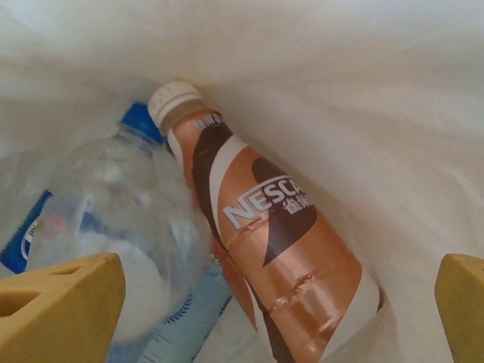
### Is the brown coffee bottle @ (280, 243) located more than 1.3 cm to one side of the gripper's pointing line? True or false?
True

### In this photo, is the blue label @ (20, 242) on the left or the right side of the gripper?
Left

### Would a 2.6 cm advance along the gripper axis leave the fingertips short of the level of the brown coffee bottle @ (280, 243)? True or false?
True

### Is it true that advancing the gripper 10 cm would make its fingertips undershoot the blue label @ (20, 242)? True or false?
False

